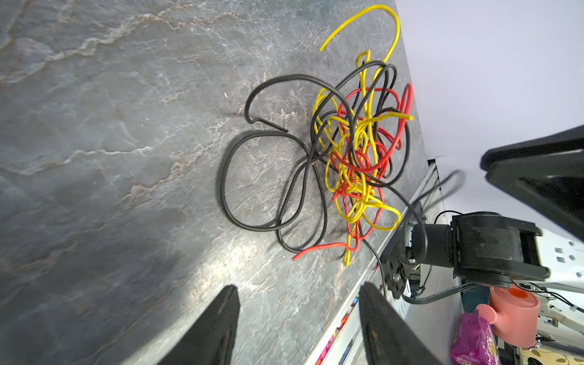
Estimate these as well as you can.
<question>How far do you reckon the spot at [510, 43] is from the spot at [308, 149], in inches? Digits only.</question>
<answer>20.5</answer>
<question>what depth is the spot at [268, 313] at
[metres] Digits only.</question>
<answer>0.163</answer>
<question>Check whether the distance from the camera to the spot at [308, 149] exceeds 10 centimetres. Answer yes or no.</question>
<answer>Yes</answer>
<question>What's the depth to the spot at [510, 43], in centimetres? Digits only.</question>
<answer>40.4</answer>
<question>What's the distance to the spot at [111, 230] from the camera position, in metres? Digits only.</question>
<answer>0.105</answer>
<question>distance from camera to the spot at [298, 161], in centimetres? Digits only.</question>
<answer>20.0</answer>
